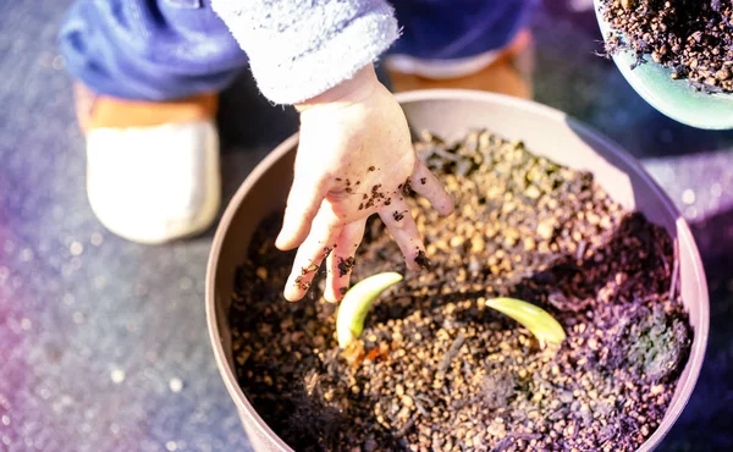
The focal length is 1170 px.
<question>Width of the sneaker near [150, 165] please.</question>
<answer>Approx. 7.5 cm</answer>
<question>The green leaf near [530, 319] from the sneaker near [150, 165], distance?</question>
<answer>Approx. 23.3 cm</answer>
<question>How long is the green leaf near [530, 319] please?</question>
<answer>Approx. 3.2 cm</answer>
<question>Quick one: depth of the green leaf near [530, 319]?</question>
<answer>Approx. 45.3 cm</answer>
